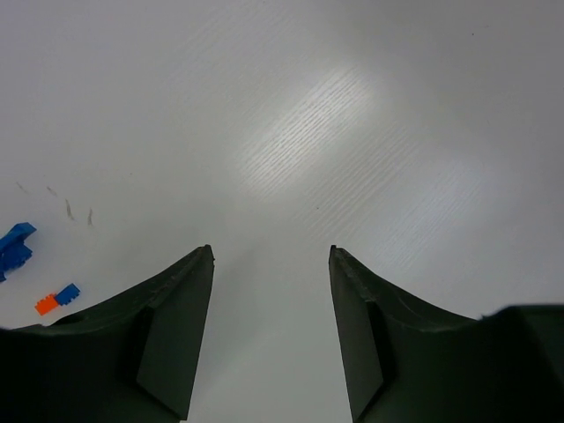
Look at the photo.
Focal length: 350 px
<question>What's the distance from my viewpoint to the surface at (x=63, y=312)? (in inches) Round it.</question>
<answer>Approx. 11 in</answer>
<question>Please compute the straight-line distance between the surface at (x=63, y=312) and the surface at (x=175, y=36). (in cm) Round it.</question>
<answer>Approx. 25 cm</answer>
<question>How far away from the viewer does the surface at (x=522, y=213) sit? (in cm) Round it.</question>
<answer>Approx. 35 cm</answer>
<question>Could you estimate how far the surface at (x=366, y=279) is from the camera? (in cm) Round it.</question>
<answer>Approx. 10 cm</answer>
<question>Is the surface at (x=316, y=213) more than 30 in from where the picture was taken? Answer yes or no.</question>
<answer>No</answer>
